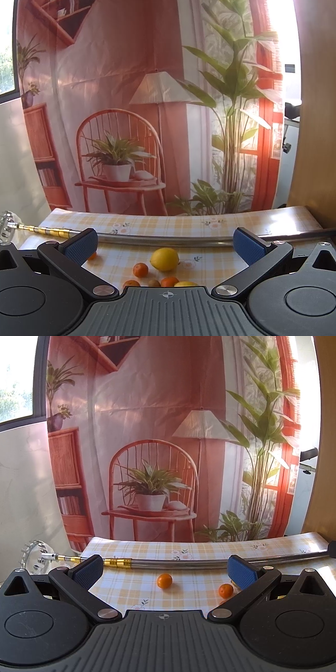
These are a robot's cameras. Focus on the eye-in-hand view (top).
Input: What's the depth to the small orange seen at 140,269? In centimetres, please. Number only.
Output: 41
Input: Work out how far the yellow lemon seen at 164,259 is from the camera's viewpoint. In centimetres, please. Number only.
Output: 42
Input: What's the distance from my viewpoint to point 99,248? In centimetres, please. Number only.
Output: 51
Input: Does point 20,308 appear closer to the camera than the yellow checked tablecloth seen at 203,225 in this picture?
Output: yep
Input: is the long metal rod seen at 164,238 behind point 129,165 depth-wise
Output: nope
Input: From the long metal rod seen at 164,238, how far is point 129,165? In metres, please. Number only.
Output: 0.47
